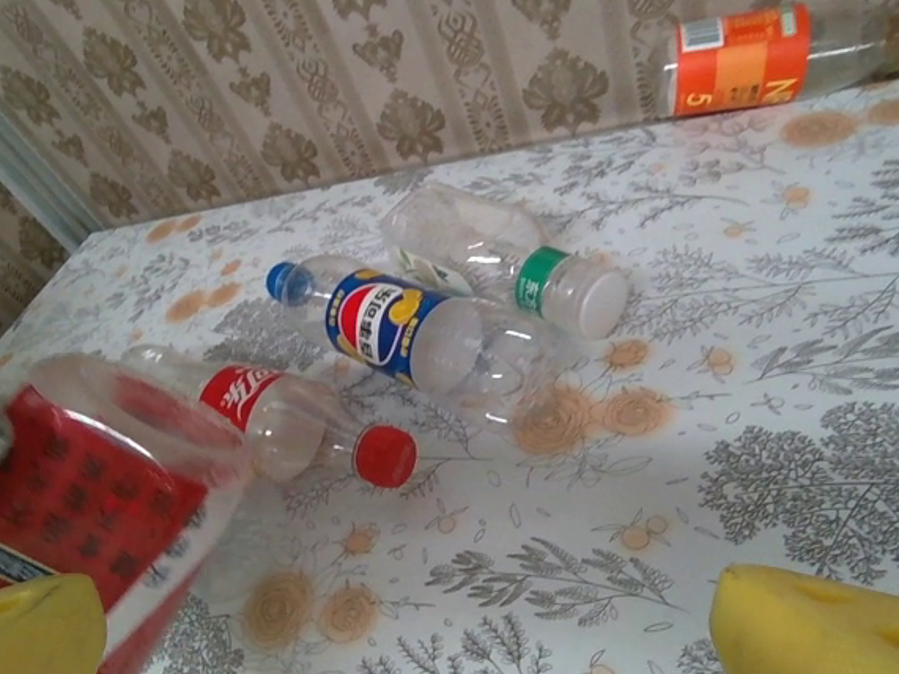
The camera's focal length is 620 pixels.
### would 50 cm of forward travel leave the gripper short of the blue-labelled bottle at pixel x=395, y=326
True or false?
False

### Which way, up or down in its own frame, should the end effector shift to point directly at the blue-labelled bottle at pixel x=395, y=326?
Down

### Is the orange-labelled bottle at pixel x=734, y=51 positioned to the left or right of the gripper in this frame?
Right

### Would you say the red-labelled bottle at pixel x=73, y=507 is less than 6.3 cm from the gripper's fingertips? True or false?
False

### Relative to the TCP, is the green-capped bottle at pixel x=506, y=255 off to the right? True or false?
True

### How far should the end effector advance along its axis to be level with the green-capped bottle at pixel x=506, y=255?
269 mm

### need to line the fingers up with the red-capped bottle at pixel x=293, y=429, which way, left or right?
Left

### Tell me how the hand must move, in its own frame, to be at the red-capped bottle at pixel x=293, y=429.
57 mm left, 101 mm down, 218 mm forward

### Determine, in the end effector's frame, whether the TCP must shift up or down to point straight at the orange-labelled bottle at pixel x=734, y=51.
Up

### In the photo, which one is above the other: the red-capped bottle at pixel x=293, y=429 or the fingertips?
The red-capped bottle at pixel x=293, y=429

